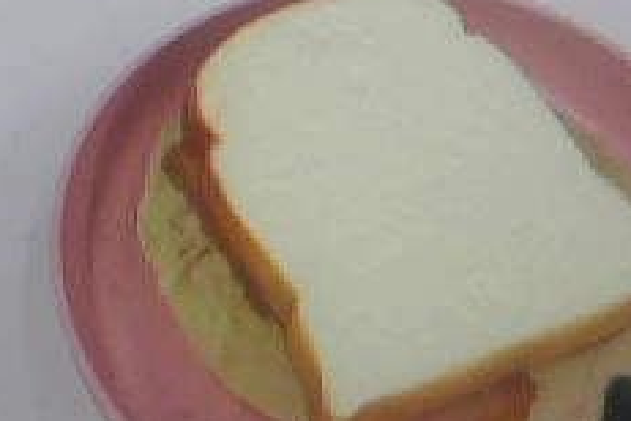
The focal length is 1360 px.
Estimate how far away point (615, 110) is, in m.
0.441
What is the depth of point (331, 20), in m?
0.419
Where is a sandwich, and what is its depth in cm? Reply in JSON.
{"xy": [397, 250], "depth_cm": 36.5}
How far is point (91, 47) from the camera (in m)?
0.485
